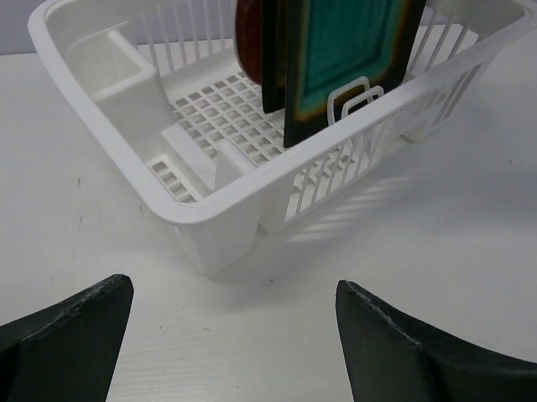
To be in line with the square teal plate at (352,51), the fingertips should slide 11.9 cm to the right.
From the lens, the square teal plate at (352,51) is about 43.1 cm away.
